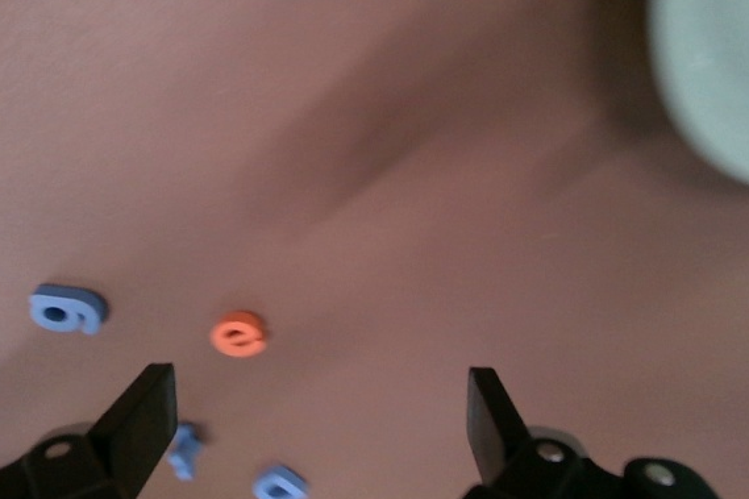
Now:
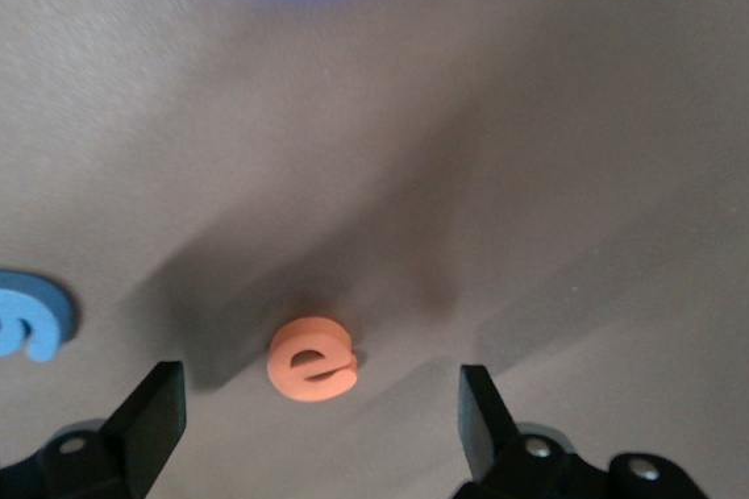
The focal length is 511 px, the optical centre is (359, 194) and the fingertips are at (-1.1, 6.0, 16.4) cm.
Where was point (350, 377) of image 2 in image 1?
[260, 344]
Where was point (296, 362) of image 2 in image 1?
[229, 336]
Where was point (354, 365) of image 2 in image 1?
[263, 338]
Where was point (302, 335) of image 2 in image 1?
[232, 322]
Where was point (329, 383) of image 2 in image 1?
[248, 347]
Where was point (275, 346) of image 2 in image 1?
[216, 326]
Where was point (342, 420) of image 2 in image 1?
[259, 367]
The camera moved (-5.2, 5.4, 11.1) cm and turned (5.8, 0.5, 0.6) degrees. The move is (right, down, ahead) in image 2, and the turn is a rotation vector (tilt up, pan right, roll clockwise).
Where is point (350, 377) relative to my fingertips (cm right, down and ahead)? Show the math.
Same point in image 1: (260, 344)
Lens distortion: small
Without the rotation = (260, 344) rotated by (-5.8, -0.5, -0.6) degrees = (254, 404)
Disparity in x = 254 - 350 = -96 px
Pixels from centre = 254 - 359 = -105 px
Depth = (focal length * move right - pixels from centre * move ahead) / disparity = (511 * (-5.2) - (-105) * 11.1) / (-96) = (-2657.2 - (-1165.5)) / (-96) = -1491.7 / (-96) = 15.5 cm
Right of the camera = (x - centre x) * depth / focal length = (350 - 359) * 15.5 / 511 = -0.3 cm
Down from the camera = (y - centre y) * depth / focal length = (377 - 194) * 15.5 / 511 = 5.6 cm
From the fingertips = (right, down, depth) - fingertips = (-0.3, 5.6, 15.5) - (-1.1, 6.0, 16.4) = (0.8, -0.4, -0.9) cm
Between the fingers? yes
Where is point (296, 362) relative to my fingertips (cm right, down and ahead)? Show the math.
Same point in image 1: (229, 336)
Lens distortion: small
Without the rotation = (229, 336) rotated by (-5.8, -0.5, -0.6) degrees = (221, 395)
Disparity in x = 221 - 296 = -75 px
Pixels from centre = 221 - 359 = -138 px
Depth = (focal length * move right - pixels from centre * move ahead) / disparity = (511 * (-5.2) - (-138) * 11.1) / (-75) = (-2657.2 - (-1531.8)) / (-75) = -1125.4 / (-75) = 15.0 cm
Right of the camera = (x - centre x) * depth / focal length = (296 - 359) * 15.0 / 511 = -1.8 cm
Down from the camera = (y - centre y) * depth / focal length = (362 - 194) * 15.0 / 511 = 4.9 cm
From the fingertips = (right, down, depth) - fingertips = (-1.8, 4.9, 15.0) - (-1.1, 6.0, 16.4) = (-0.7, -1.1, -1.4) cm
Between the fingers? maybe
